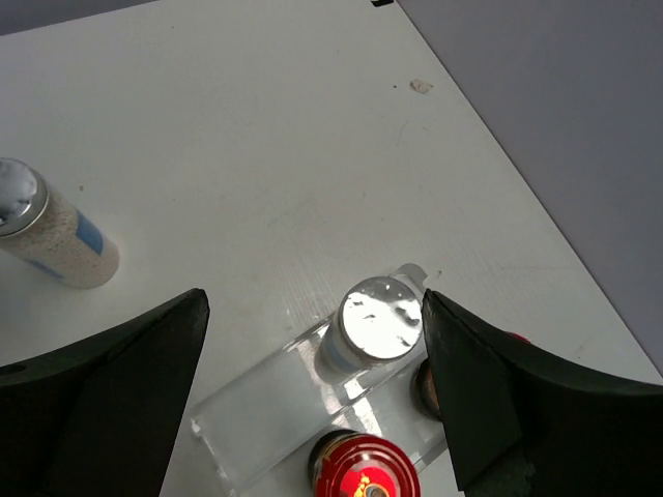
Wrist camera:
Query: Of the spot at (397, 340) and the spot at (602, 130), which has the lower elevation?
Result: The spot at (602, 130)
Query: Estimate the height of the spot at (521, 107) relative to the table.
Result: 6.0 centimetres
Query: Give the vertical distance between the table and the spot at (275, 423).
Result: 0.0 centimetres
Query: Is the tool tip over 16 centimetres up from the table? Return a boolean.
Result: True
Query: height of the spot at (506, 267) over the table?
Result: 0.0 centimetres
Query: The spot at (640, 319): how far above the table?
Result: 2.1 centimetres
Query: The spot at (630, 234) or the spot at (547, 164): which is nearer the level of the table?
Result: The spot at (547, 164)
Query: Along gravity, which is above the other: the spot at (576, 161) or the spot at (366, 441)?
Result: The spot at (366, 441)
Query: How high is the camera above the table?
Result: 41.9 centimetres
